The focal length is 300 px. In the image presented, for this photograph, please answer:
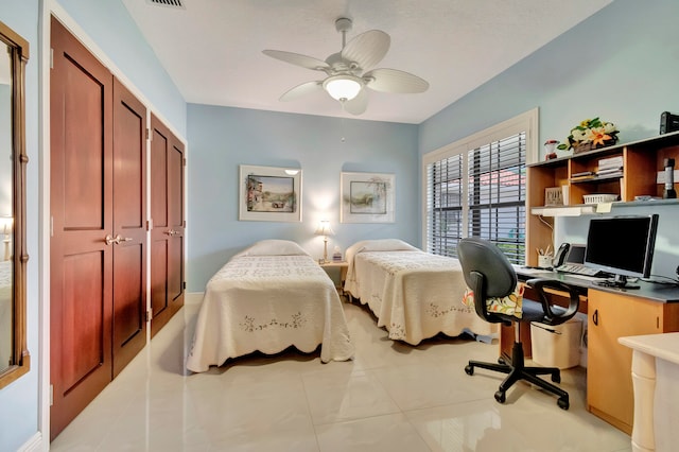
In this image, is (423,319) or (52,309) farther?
(423,319)

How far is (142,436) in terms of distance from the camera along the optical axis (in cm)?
158

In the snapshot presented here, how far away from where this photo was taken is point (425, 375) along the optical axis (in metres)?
2.24

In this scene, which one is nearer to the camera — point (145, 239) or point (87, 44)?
point (87, 44)

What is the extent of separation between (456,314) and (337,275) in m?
2.25

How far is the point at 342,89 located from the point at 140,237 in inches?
82.5

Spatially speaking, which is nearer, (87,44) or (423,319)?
(87,44)

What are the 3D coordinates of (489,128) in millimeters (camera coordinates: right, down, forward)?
(1752, -1133, 3502)

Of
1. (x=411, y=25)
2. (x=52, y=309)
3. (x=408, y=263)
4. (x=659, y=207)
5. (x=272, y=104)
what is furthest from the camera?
(x=272, y=104)

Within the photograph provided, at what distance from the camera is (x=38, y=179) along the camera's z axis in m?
1.42

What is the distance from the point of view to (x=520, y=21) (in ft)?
8.11

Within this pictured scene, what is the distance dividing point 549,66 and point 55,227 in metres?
3.91

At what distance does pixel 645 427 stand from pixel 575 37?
288 centimetres

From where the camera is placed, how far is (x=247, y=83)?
11.8ft

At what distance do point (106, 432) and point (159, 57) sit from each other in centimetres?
321

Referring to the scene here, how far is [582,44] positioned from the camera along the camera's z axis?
2.46 meters

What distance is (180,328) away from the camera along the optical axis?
3164 mm

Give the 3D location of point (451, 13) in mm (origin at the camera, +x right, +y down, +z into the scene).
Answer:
(885, -1682, 2373)

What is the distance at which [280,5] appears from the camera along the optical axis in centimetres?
230

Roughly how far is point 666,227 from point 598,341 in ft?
2.99

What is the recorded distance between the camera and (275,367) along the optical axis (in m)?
2.34

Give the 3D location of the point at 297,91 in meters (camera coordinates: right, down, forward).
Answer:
(-0.37, -1.20, 2.68)

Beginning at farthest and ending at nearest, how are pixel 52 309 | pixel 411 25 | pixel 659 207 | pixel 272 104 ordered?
pixel 272 104 → pixel 411 25 → pixel 659 207 → pixel 52 309
